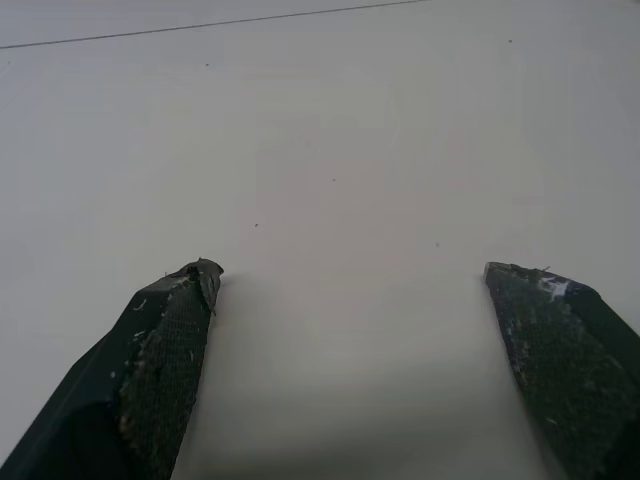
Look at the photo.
Less than 200 mm between the lens and the point at 359,279?
=> yes
Report the depth value at the point at 206,429. (in mm)
=> approximately 84 mm
I'd like the distance from the camera to the point at 157,398. (in mm)
=> approximately 66 mm
What's the distance to the point at 567,464 from the camera position in mm?
=> approximately 70 mm
Need depth of the point at 432,330 from the camera. (in mm)
=> approximately 97 mm
Ranking the point at 556,420 and the point at 388,296 by distance from the camera, which comes out farther?
=> the point at 388,296
What's the distance between the point at 556,420 and the point at 567,464 in mm?
=> approximately 8 mm
If you stretched a string from the point at 359,279 straight to the point at 157,398, how long would it be in mm?
=> approximately 58 mm
